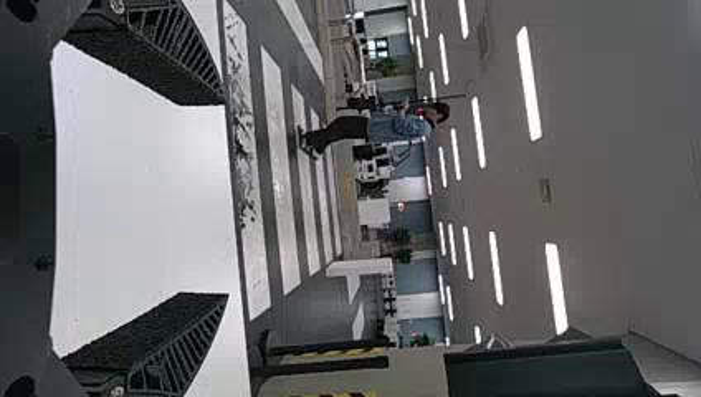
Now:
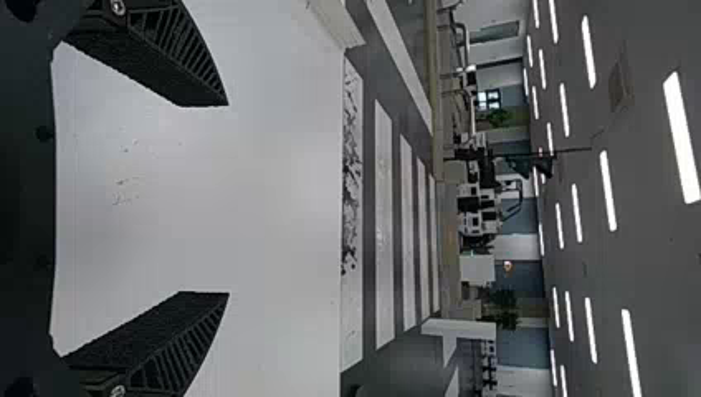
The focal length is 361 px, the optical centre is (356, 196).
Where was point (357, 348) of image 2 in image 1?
[265, 296]
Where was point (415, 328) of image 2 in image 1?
[320, 271]
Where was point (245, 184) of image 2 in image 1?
[123, 127]
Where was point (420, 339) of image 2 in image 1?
[326, 281]
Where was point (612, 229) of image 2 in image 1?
[482, 166]
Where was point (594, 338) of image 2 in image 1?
[470, 259]
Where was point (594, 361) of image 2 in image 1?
[470, 278]
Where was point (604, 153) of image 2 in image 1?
[475, 99]
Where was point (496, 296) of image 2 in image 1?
[393, 236]
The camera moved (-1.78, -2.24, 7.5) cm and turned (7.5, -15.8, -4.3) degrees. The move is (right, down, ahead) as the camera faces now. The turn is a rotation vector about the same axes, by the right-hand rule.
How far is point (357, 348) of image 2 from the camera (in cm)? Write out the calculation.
Match in image 1: (265, 296)
Lens distortion: small
With the camera's turn undone = (265, 296) rotated by (-7.5, 15.8, 4.3) degrees = (356, 341)
Parallax in y = 341 - 348 = -7 px, too small to triangulate
Depth by eye ≈ 258.8 cm
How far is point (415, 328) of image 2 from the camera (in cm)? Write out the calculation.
Match in image 1: (320, 271)
Lens distortion: small
With the camera's turn undone = (320, 271) rotated by (-7.5, 15.8, 4.3) degrees = (413, 324)
Parallax in y = 324 - 328 = -4 px, too small to triangulate
Depth by eye ≈ 429.2 cm
